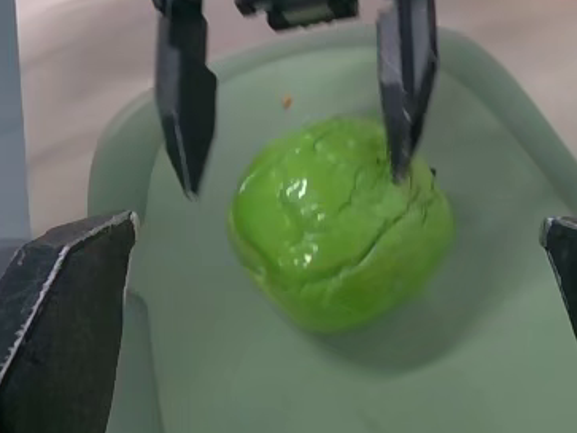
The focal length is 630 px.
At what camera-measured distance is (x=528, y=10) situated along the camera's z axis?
315 mm

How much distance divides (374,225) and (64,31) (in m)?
0.262

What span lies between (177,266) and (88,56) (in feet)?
0.530

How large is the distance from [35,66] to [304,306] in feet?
0.784

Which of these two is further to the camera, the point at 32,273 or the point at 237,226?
the point at 237,226

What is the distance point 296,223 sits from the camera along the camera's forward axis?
0.204 metres

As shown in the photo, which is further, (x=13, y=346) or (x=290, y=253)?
(x=290, y=253)

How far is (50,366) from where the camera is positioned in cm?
6.9

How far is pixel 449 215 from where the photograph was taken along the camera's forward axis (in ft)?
0.701

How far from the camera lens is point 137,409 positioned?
0.748ft

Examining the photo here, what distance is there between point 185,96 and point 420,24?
0.083m

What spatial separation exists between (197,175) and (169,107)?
27 mm

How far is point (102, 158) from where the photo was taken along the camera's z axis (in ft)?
0.982

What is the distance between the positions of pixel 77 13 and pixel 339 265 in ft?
0.882

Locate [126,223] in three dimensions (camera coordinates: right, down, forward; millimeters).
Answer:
(-26, 1, 100)

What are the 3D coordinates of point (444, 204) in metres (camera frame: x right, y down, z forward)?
(0.052, -0.004, 0.211)

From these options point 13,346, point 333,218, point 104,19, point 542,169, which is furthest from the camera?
point 104,19

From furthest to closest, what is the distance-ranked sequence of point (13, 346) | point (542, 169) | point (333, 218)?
point (542, 169)
point (333, 218)
point (13, 346)

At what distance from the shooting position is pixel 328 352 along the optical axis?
228mm

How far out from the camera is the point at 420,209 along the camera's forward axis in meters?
0.202

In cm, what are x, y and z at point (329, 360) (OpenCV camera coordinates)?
(1.5, 5.0, 22.6)

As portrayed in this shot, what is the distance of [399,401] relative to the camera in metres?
0.216
